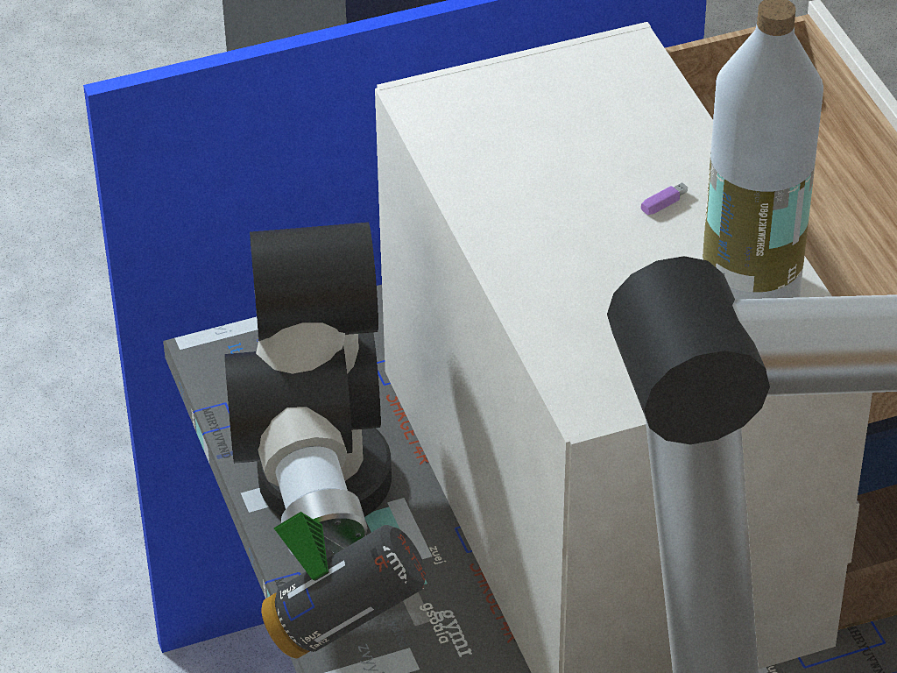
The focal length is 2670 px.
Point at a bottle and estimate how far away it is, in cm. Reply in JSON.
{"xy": [763, 159], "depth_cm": 219.4}
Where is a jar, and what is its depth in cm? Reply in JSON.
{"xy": [344, 592], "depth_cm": 235.6}
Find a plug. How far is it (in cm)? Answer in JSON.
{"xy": [663, 199], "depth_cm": 242.9}
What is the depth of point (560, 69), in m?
2.582
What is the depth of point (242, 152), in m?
3.008
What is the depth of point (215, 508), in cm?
338.8
